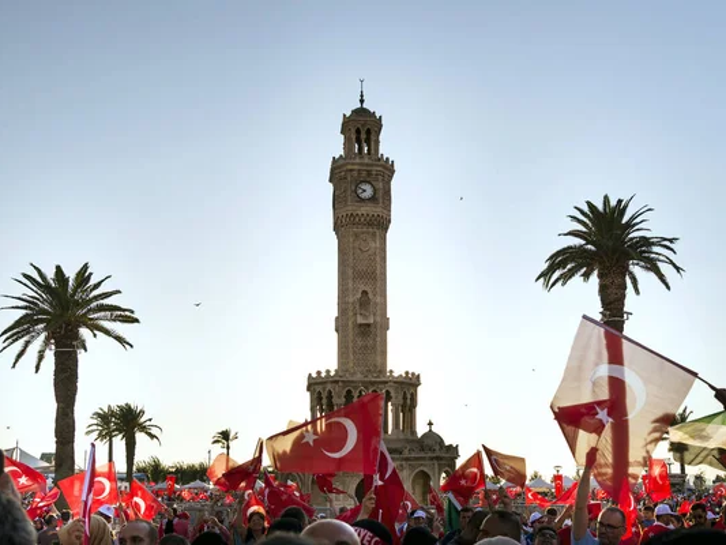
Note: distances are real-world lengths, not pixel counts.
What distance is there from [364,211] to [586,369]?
60.8 metres

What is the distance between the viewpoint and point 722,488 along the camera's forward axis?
38053 mm

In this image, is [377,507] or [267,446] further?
[267,446]

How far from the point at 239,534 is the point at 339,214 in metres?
57.4

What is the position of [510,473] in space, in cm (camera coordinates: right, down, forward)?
(309, 422, 2128)

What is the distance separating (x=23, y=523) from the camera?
273 cm

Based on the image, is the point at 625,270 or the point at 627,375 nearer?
the point at 627,375

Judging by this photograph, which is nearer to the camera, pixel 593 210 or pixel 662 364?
pixel 662 364

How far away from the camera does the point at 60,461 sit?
39715 millimetres

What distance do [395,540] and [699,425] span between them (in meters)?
3.99

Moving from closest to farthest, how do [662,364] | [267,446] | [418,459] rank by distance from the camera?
[662,364], [267,446], [418,459]

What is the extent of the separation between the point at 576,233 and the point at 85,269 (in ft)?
63.3

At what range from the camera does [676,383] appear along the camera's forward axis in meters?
7.68

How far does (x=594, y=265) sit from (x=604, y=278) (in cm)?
64

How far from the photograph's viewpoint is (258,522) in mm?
11497

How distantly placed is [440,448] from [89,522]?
54009 mm

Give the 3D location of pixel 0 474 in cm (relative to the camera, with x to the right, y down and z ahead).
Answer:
(-173, 96, 485)

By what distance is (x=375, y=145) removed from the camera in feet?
233

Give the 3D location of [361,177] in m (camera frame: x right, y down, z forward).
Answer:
(-0.09, -6.53, 69.88)

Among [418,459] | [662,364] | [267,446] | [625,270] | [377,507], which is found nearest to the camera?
[662,364]

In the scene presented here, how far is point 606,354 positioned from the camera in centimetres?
843

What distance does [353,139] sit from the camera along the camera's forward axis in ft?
233

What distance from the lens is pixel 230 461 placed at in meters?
25.3
